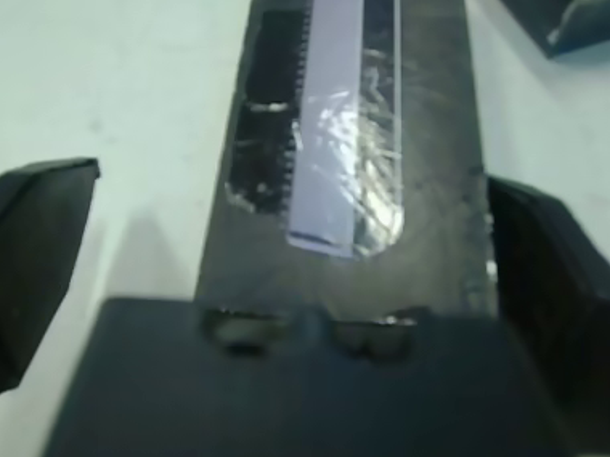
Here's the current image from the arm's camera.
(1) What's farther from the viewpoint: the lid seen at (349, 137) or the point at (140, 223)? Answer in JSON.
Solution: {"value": "point at (140, 223)"}
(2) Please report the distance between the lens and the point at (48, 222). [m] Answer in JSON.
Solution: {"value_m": 0.086}
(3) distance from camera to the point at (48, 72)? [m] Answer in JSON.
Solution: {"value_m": 0.148}
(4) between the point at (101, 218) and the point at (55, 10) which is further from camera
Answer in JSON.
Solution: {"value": "point at (55, 10)"}
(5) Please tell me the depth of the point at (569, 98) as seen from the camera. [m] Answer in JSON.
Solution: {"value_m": 0.132}
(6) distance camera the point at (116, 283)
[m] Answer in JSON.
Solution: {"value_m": 0.116}
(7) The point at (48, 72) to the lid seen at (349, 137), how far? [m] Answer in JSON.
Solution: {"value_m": 0.111}
